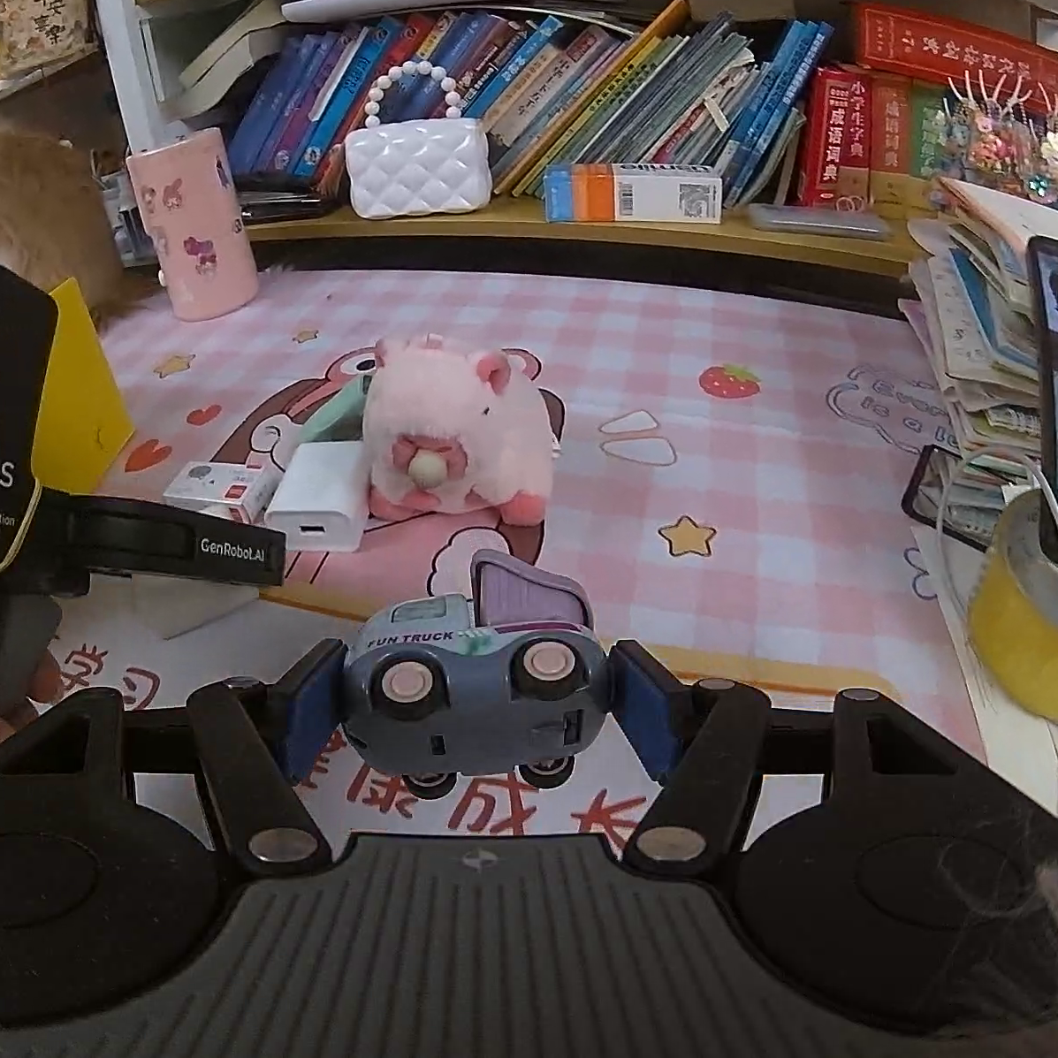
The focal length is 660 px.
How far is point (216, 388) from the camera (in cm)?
43.9
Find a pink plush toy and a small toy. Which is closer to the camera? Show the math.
Pink plush toy: at (457, 433), depth ~ 23.7 cm
Small toy: at (452, 688), depth ~ 11.8 cm
Comparison: 11.8 < 23.7
Answer: small toy
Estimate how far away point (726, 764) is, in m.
0.07
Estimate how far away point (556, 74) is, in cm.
48.9
